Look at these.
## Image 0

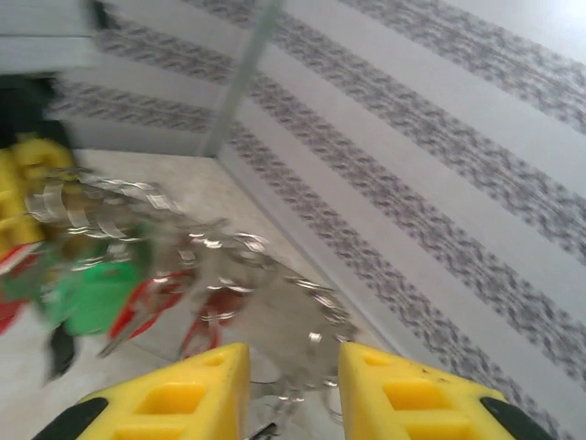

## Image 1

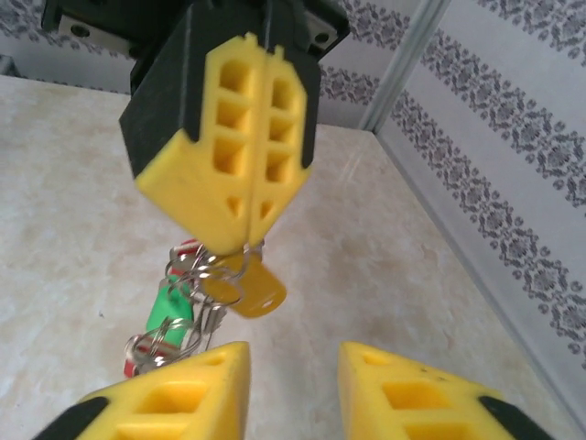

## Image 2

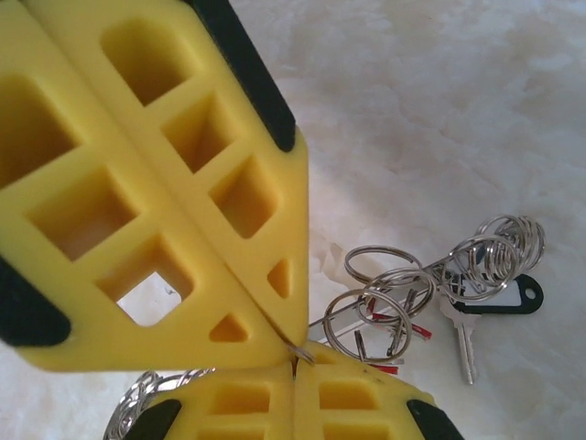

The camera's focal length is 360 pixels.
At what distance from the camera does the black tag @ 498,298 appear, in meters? 0.20
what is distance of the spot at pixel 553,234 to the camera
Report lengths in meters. 0.21
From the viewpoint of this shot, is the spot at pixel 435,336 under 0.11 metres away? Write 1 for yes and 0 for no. 0
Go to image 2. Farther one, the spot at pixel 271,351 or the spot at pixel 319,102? spot at pixel 319,102
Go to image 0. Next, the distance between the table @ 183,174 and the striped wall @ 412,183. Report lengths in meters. 0.47
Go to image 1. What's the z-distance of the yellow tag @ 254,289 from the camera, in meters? 0.14
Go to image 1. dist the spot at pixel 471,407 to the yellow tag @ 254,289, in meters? 0.09
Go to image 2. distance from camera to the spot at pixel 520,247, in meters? 0.21
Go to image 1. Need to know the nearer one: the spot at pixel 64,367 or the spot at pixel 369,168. spot at pixel 64,367
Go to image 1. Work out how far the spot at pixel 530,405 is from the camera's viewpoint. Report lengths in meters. 0.44
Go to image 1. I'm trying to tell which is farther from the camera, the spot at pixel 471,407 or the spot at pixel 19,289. spot at pixel 19,289
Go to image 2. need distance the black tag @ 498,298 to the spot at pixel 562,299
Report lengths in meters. 0.03
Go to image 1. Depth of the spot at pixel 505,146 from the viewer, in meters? 0.58
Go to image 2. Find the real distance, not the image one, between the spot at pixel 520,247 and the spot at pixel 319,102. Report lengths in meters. 0.18
